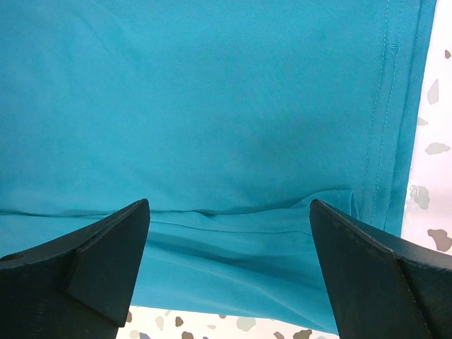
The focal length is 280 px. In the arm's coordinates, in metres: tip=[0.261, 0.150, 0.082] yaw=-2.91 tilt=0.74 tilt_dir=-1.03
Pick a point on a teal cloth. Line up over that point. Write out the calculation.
Teal cloth: at (229, 112)
Where the gripper would land: (254, 181)
Offset right in the image ≈ -0.020 m
Offset up in the image ≈ 0.052 m
Image right, in the arm's axes = (cos(yaw), sin(yaw)) = (cos(-2.91), sin(-2.91)) = (-0.973, -0.230)
Image up, in the arm's axes = (-sin(yaw), cos(yaw)) = (0.230, -0.973)
Move = offset right * image right + offset up * image up = -0.020 * (-0.973, -0.230) + 0.052 * (0.230, -0.973) = (0.031, -0.046) m
Target = tip + move = (0.261, 0.150) + (0.031, -0.046) = (0.292, 0.104) m
Distance to move = sqrt(0.031^2 + (-0.046)^2) = 0.055 m
Lined up already (within 0.02 m)? 0.055 >= 0.02, so no
